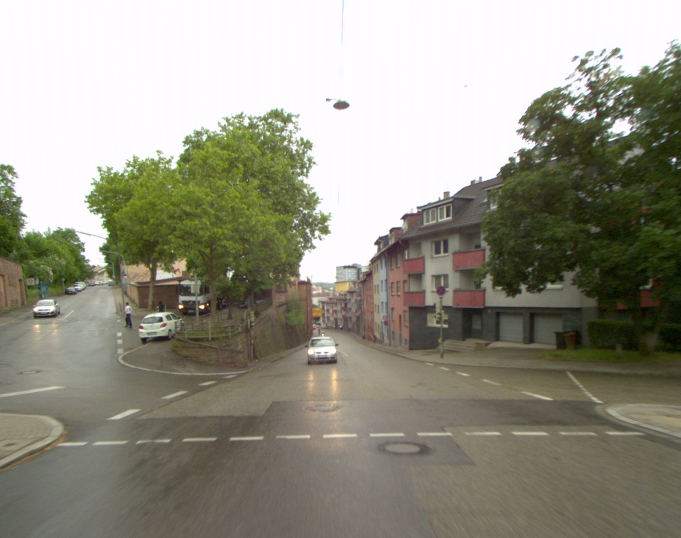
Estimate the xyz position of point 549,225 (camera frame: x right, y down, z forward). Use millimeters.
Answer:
(7943, -1546, 16911)

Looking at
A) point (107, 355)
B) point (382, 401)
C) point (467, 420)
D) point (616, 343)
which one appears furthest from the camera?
point (616, 343)

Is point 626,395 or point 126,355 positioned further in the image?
point 126,355

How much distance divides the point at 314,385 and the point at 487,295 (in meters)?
19.1

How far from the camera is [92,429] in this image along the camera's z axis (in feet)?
24.4

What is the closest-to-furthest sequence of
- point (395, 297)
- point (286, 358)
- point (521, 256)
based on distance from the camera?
point (521, 256) < point (286, 358) < point (395, 297)

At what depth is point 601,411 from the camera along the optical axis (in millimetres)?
9092

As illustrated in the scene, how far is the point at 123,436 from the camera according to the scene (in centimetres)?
687

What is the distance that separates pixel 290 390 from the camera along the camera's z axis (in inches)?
478

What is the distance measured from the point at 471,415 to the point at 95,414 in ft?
26.9

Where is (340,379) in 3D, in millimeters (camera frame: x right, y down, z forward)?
(-17, 4148, 15398)

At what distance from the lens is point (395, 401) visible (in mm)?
10028

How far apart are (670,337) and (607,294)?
5.63 m

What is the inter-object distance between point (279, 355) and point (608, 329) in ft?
75.1

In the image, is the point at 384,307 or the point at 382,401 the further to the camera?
the point at 384,307

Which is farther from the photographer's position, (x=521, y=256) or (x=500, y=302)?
(x=500, y=302)

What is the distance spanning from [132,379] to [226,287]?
14.8 m

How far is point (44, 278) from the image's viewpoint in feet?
216

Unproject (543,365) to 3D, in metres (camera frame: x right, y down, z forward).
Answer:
(9.37, 4.49, 19.43)

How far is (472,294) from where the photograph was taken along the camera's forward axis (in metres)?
29.8

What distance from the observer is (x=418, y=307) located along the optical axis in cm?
3496

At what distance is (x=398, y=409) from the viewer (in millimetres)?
8941

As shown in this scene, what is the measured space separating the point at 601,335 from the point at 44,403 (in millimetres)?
24172
